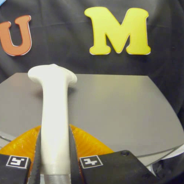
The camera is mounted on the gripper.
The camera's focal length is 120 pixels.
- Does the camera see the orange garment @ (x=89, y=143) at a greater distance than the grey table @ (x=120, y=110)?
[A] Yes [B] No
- B
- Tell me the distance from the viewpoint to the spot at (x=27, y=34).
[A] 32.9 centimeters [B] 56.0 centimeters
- B
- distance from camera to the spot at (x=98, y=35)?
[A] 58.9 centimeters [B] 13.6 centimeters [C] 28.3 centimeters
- A
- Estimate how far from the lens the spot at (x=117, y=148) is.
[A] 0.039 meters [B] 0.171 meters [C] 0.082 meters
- B
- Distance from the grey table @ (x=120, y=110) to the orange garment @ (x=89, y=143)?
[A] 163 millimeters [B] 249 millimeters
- A
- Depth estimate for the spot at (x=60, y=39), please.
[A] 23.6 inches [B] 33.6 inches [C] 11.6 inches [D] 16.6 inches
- A
